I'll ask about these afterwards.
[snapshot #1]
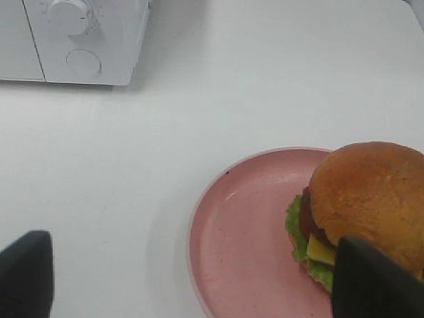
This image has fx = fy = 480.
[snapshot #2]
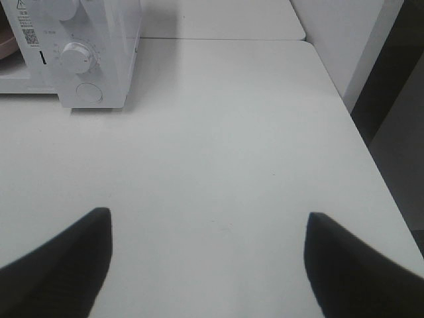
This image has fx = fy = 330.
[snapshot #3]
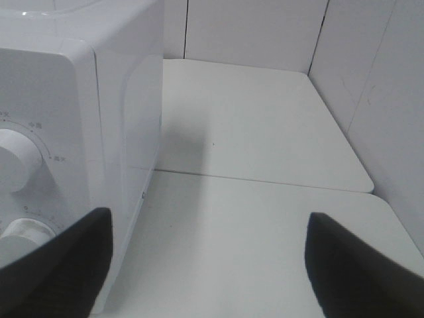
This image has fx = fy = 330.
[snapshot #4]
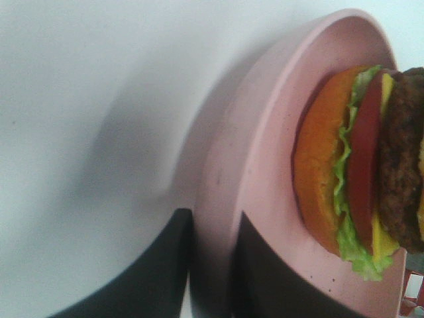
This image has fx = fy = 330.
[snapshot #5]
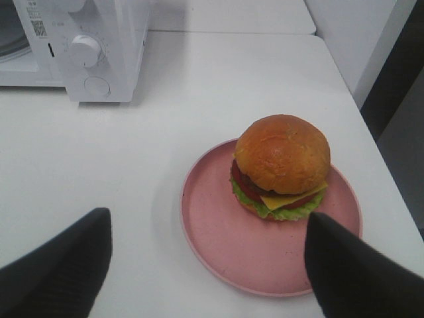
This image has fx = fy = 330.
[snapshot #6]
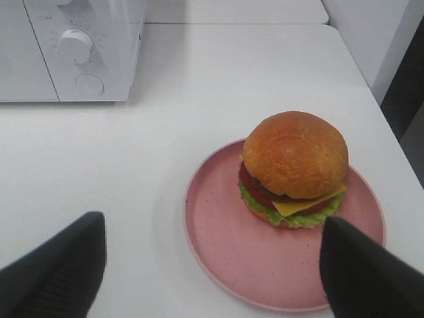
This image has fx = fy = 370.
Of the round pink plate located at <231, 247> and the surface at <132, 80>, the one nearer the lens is the round pink plate located at <231, 247>.
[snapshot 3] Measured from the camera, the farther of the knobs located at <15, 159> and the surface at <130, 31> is the surface at <130, 31>.
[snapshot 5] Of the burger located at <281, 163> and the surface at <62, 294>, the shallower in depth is the surface at <62, 294>.
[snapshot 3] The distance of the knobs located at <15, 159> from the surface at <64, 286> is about 0.15 m.
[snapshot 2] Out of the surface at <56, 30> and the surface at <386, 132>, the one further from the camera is the surface at <386, 132>.
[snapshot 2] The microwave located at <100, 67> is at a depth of 0.45 m.
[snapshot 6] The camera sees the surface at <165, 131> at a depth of 0.48 m.
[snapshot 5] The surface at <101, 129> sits 0.48 m from the camera.
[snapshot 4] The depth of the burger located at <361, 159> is 0.14 m.
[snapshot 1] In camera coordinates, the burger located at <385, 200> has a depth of 0.31 m.
